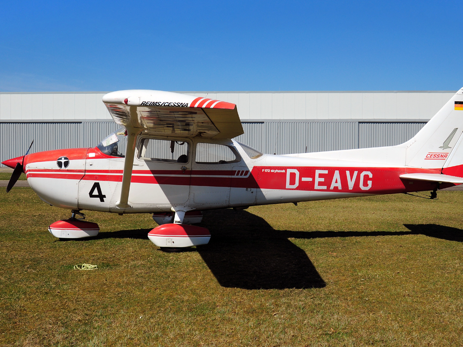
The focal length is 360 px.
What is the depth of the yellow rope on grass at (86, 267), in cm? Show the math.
Endpoints: (73, 267), (97, 266)
Actual span ≈ 34.7 cm
Span in the image = sqrt((97 - 73)^2 + (267 - 266)^2) = 24 px
Depth = focal length * actual span / span in the image = 360 * 34.7 / 24 = 520.5 cm
